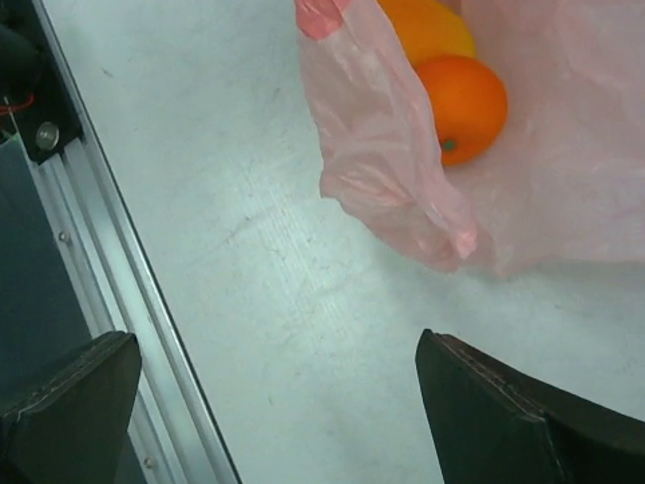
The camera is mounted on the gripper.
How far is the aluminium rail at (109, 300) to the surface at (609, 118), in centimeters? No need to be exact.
44
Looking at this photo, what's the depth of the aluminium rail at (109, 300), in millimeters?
494
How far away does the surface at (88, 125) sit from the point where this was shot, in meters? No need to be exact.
0.52
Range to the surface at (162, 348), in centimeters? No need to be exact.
47
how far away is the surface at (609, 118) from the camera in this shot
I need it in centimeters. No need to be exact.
38
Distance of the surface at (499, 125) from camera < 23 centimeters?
no
